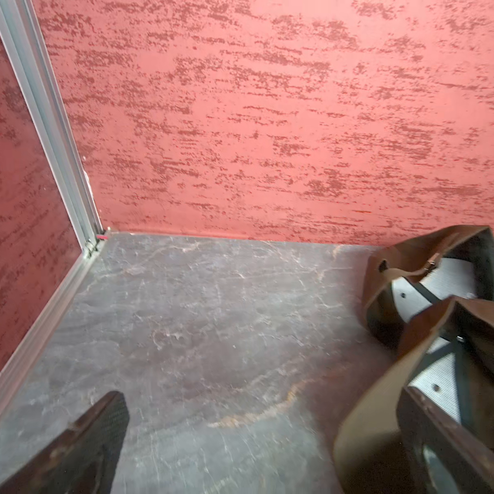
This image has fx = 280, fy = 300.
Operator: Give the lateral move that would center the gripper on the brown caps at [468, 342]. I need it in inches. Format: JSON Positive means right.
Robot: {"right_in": 10.0}
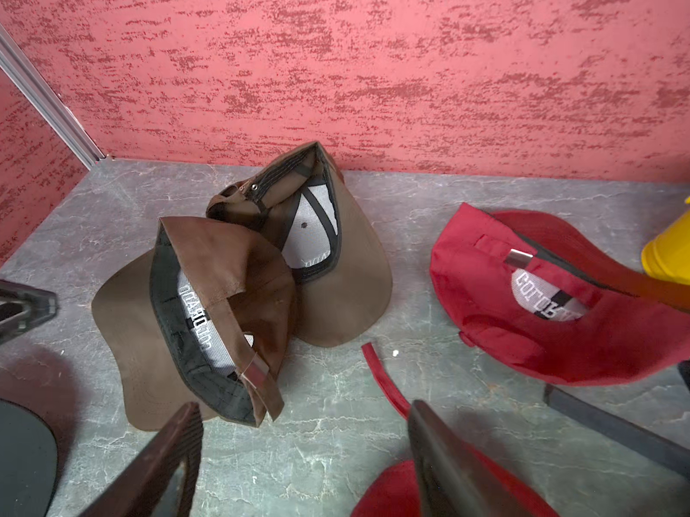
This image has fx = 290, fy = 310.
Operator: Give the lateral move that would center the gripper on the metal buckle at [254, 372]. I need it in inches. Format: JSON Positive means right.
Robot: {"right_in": -1.6}
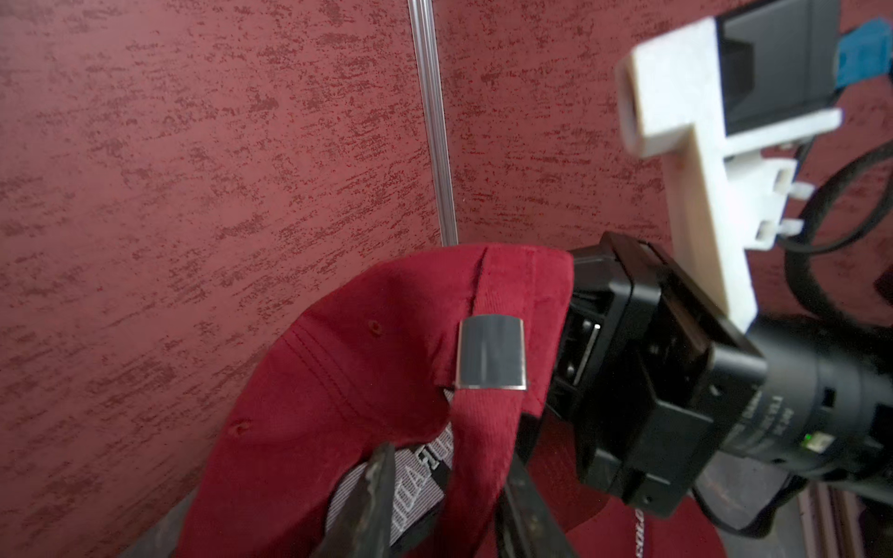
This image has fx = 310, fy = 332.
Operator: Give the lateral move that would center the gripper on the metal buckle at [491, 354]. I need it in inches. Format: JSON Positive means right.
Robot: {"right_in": 0.5}
